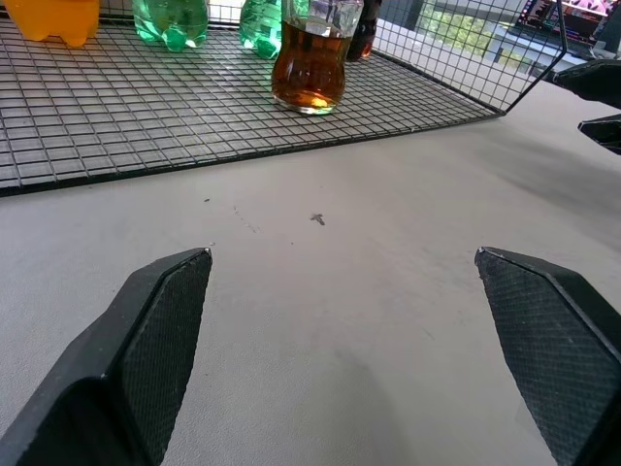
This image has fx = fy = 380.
- Give me the range from the camera to pixel (4,263).
- Approximately 12.3 centimeters
- From this vantage point, how far off is pixel (41,270)?
- Approximately 12.4 centimeters
- which is deeper pixel (123,149) or pixel (291,262)
- Pixel (123,149)
- checking depth order, pixel (323,252) or pixel (367,52) nearer the camera?
- Pixel (323,252)
- What depth would a depth sensor at the camera report for pixel (592,82)?
- Approximately 27.6 centimeters
